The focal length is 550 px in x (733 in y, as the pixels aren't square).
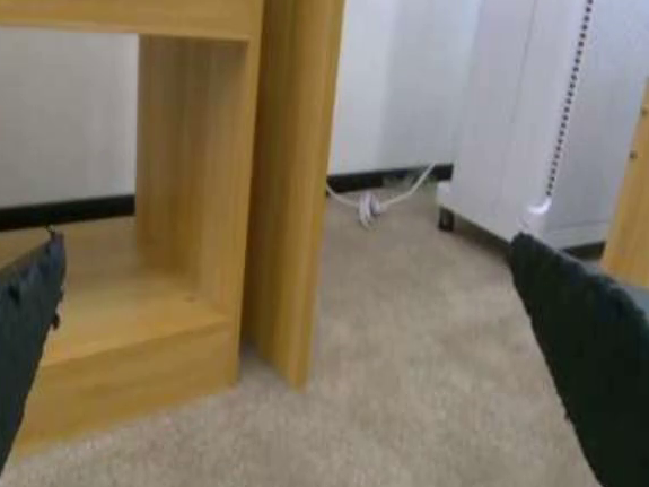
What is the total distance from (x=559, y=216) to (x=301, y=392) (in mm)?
680

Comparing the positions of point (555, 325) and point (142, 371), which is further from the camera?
point (142, 371)

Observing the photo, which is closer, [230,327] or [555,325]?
[555,325]

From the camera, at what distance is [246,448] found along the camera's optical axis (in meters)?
0.70

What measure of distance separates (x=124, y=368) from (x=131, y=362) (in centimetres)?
1.1

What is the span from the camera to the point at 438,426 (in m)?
0.82

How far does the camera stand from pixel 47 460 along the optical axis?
61.4 centimetres

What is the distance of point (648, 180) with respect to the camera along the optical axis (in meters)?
0.92

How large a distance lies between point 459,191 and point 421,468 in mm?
686

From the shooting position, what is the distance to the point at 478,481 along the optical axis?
0.74m

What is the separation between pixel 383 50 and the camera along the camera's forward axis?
171.9 cm

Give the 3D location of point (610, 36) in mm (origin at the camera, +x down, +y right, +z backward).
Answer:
(-285, 518, -1095)

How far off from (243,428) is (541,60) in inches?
30.47

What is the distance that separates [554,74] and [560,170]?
152 millimetres

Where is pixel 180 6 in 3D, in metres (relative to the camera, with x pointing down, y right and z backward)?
(-0.202, -0.164, -0.609)

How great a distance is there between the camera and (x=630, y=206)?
945mm

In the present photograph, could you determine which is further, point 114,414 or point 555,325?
point 114,414

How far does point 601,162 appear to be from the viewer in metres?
1.22

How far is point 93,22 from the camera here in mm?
559

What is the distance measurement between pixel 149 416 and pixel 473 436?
45.8 centimetres

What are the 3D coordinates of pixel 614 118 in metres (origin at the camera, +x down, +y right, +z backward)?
(-0.187, 0.570, -1.184)
